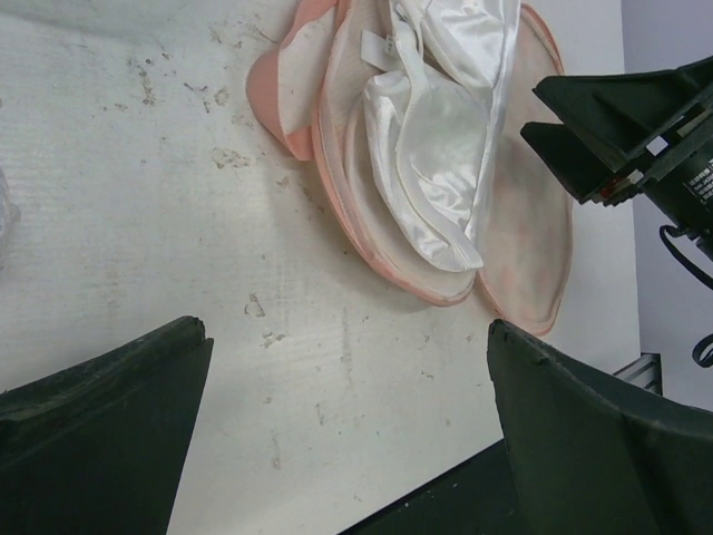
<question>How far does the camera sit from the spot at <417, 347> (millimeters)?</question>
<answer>about 351 millimeters</answer>
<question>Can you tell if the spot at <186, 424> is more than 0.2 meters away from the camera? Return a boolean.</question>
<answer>false</answer>
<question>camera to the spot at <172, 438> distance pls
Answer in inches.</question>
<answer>about 4.7 inches</answer>
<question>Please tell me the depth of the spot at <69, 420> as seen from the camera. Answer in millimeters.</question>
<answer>about 80 millimeters</answer>
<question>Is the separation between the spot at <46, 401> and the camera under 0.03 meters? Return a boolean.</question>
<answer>false</answer>
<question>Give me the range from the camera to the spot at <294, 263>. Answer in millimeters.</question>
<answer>about 280 millimeters</answer>
